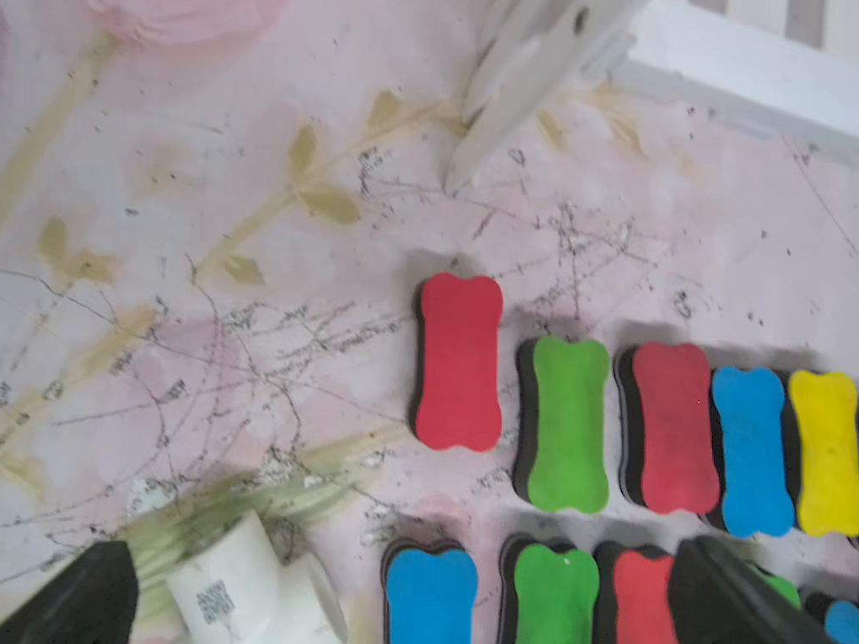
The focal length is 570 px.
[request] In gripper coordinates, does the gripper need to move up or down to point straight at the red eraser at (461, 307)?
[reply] down
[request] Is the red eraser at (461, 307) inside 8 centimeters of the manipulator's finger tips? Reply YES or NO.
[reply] NO
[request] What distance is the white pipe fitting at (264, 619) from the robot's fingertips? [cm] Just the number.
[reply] 14.2
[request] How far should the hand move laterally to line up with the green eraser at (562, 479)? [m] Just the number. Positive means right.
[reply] 0.069
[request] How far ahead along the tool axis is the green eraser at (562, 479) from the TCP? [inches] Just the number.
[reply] 4.6
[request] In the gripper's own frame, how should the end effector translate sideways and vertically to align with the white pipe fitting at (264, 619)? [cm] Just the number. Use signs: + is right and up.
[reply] -5.0, -11.6
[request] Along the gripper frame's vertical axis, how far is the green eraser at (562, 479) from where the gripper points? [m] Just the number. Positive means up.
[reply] -0.107
